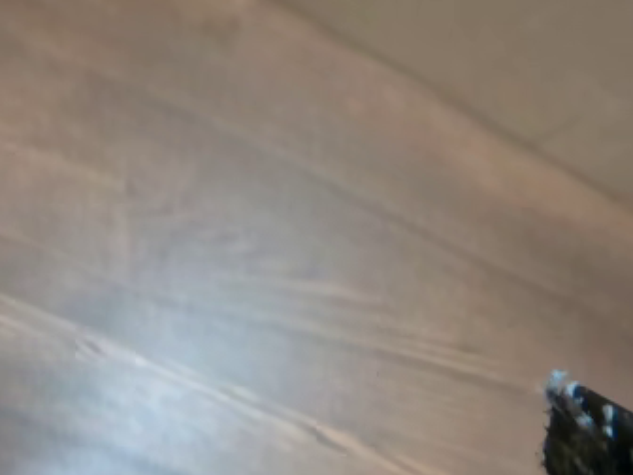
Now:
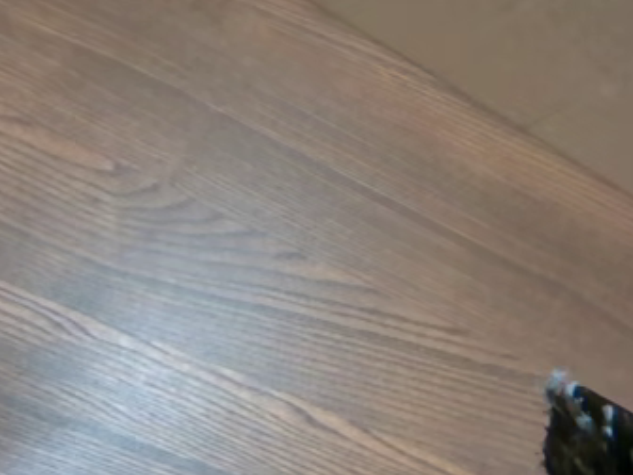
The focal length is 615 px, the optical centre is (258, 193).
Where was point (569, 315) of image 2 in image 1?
[584, 333]
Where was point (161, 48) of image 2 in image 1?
[171, 71]
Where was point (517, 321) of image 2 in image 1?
[530, 339]
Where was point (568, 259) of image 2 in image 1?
[581, 275]
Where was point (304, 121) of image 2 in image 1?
[313, 141]
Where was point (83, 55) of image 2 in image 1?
[96, 79]
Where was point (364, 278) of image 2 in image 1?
[375, 296]
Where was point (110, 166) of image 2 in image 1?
[123, 187]
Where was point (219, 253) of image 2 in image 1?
[230, 272]
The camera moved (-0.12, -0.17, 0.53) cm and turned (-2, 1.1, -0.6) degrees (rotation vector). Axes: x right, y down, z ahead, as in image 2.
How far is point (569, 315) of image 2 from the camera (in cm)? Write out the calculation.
In image 1: (584, 333)
Lens distortion: small
Corrected for the turn = (584, 333) rotated by (2, -1.1, 0.6) degrees = (565, 313)
Shift in x = 565 − 569 = -4 px, too small to triangulate
Depth by eye ≈ 66.0 cm
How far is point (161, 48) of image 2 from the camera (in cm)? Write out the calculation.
In image 1: (171, 71)
Lens distortion: small
Corrected for the turn = (171, 71) rotated by (2, -1.1, 0.6) degrees = (160, 47)
Shift in x = 160 − 161 = -1 px, too small to triangulate
Depth by eye ≈ 55.4 cm
